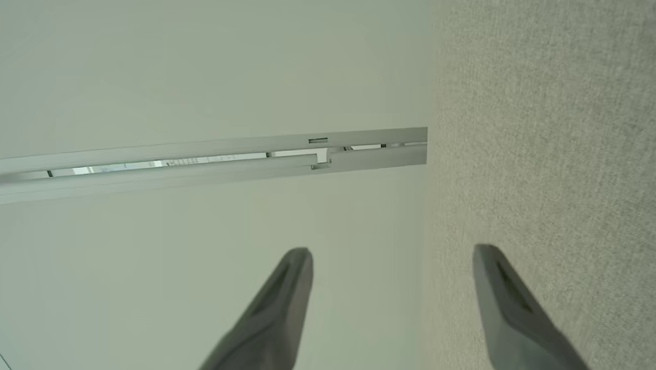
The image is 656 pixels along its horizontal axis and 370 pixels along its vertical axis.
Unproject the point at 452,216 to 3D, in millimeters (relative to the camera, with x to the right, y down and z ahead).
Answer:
(114, 28, 363)

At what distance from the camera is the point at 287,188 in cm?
81.5

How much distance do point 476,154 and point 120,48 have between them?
0.636 metres

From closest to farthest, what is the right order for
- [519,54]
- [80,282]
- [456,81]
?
[519,54] → [456,81] → [80,282]

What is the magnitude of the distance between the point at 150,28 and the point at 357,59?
330 mm

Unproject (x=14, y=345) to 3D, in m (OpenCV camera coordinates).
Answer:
(-0.683, 0.351, 0.937)

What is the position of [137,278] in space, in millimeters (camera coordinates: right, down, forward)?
(-384, 194, 874)

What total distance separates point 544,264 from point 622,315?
5.6 centimetres

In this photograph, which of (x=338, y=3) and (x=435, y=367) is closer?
(x=435, y=367)

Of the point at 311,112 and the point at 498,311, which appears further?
the point at 311,112

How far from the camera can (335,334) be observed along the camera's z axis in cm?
97.6

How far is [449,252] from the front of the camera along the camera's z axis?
37.7cm

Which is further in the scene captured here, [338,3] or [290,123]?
[290,123]

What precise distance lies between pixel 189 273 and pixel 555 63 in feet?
2.732

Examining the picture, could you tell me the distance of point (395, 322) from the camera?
966 millimetres

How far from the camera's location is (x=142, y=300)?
35.38 inches

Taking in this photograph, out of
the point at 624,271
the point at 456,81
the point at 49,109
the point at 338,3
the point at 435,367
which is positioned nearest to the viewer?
the point at 624,271

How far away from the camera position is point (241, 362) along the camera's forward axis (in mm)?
75

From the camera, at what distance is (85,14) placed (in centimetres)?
69.7

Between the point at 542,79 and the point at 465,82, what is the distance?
12.1 cm

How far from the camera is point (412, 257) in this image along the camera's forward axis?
887 millimetres

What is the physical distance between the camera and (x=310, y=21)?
2.305ft

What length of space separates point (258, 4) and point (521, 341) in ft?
2.317
